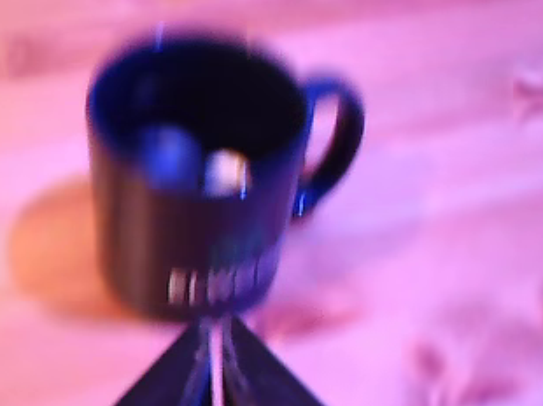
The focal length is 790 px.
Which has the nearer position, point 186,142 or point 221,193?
point 221,193

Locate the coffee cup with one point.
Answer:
[212, 172]

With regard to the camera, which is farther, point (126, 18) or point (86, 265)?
point (126, 18)

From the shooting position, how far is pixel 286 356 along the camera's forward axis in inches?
12.90

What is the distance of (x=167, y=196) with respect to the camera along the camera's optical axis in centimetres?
26.2

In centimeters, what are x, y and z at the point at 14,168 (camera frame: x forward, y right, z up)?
(37.0, -12.3, 1.6)

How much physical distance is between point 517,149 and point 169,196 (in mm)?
226

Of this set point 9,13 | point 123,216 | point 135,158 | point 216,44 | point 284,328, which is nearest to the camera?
point 135,158

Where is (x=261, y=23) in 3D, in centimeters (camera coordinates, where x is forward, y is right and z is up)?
(46.4, -0.5, 10.6)

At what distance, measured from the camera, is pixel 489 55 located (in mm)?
470

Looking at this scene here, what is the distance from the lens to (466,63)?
1.515 feet

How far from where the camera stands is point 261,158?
33.1 cm

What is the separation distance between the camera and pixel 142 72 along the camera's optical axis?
0.306m

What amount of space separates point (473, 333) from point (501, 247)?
5.1cm

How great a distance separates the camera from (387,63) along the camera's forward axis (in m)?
0.454

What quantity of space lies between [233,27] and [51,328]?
218 mm

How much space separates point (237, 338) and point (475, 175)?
30.4 centimetres

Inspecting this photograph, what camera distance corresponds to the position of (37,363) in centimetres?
30.9
